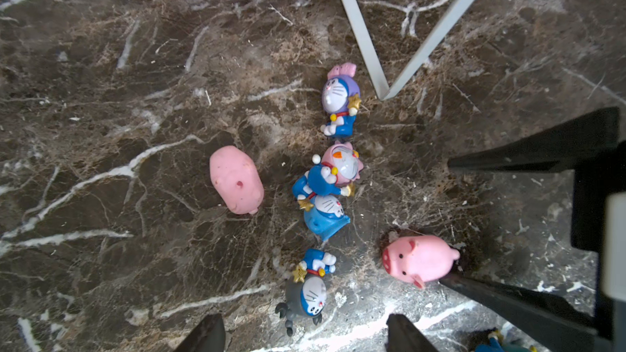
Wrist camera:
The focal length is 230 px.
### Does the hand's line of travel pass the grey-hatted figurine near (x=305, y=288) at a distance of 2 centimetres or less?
nope

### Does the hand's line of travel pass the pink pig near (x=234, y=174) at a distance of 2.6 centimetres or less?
nope

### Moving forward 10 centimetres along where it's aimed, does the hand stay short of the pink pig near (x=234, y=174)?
nope

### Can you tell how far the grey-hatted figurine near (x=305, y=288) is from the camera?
15 centimetres

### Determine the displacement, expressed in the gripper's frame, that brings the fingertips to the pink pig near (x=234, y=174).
left: 5 centimetres / up: 3 centimetres / forward: 8 centimetres

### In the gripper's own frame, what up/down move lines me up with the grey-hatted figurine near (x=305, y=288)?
down: 3 centimetres

